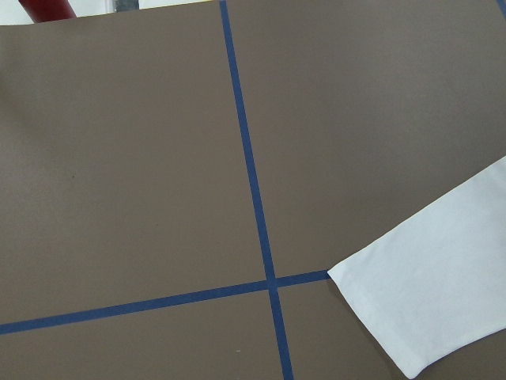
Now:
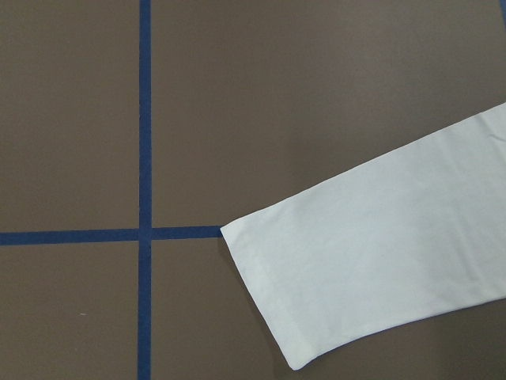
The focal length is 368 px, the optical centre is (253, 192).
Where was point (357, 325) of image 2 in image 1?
[456, 337]
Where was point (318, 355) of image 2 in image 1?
[427, 365]
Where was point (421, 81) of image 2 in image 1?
[465, 128]
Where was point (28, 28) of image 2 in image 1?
[165, 146]
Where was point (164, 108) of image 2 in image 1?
[268, 186]
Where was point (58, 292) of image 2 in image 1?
[217, 335]
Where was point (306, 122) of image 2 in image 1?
[377, 177]
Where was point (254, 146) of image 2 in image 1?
[340, 203]
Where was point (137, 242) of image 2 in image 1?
[267, 291]
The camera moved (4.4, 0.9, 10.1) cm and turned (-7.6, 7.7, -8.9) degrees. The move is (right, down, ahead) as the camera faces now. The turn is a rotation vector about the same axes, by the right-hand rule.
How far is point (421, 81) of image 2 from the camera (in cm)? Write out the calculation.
In image 1: (465, 128)
Lens distortion: small
Corrected for the turn = (465, 128) rotated by (7.6, -7.7, 8.9) degrees = (419, 111)
Parallax in y = 111 - 81 = 30 px
Pixels from centre = 111 - 192 = -81 px
Depth = (focal length * move down - pixels from centre * move ahead) / parallax = (368 * 0.9 - (-81) * 10.1) / 30 = (331.2 - (-818.1)) / 30 = 1149.3 / 30 = 38.3 cm
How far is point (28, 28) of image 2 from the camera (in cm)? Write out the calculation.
In image 1: (165, 146)
Lens distortion: small
Corrected for the turn = (165, 146) rotated by (7.6, -7.7, 8.9) degrees = (120, 74)
Parallax in x = 120 - 28 = 92 px
Pixels from centre = 120 - 253 = -133 px
Depth = (focal length * move right - pixels from centre * move ahead) / parallax = (368 * 4.4 - (-133) * 10.1) / 92 = (1619.2 - (-1343.3)) / 92 = 2962.5 / 92 = 32.2 cm
